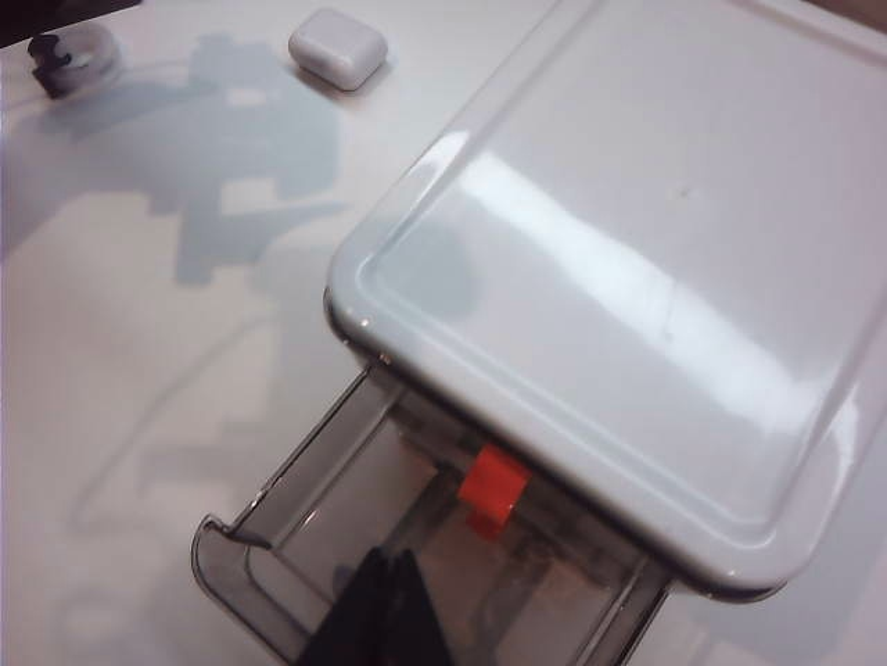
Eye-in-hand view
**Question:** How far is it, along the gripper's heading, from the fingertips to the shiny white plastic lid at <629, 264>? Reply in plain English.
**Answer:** The shiny white plastic lid at <629, 264>: 9 cm.

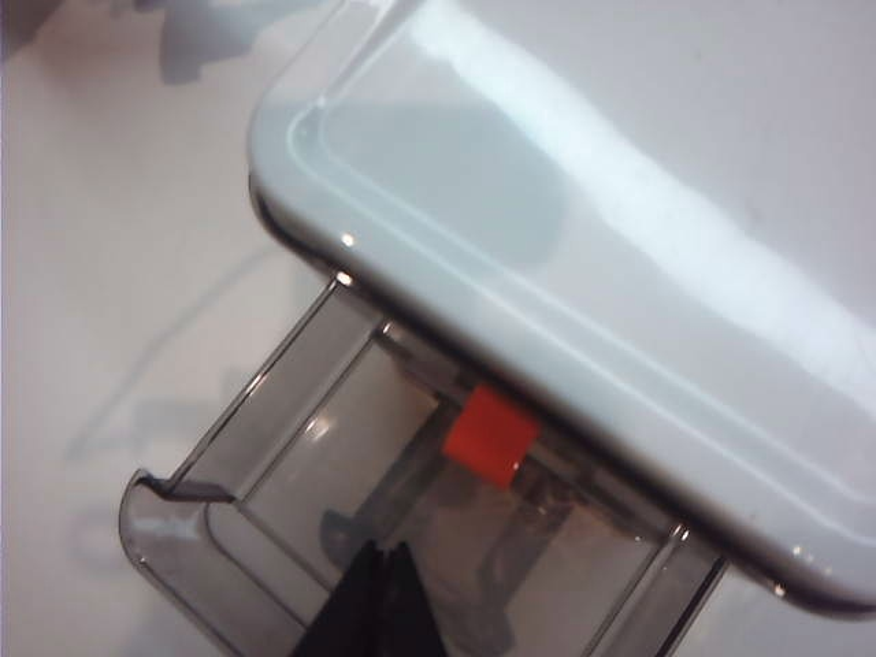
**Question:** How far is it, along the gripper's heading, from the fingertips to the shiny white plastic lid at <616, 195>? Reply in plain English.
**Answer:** The shiny white plastic lid at <616, 195>: 5 cm.

